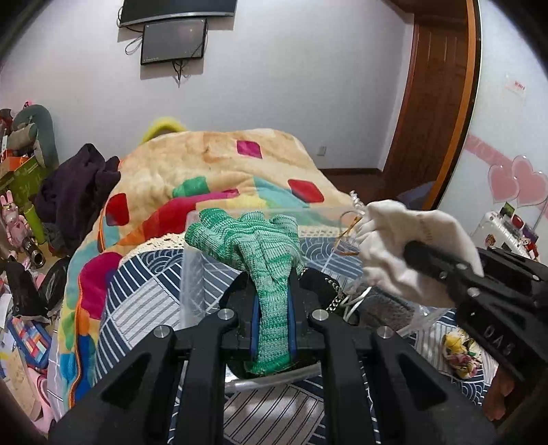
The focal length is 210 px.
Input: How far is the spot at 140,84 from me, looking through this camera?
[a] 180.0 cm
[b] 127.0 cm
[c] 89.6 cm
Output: c
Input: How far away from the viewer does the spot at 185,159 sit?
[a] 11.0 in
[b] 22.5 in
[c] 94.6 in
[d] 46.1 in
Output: b
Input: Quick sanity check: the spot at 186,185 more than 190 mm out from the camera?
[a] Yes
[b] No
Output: a
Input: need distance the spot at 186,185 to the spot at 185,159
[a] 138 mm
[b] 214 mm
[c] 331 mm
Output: a
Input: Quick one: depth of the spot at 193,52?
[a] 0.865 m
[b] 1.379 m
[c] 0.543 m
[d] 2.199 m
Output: a
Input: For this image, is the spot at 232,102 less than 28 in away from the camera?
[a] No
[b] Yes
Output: a
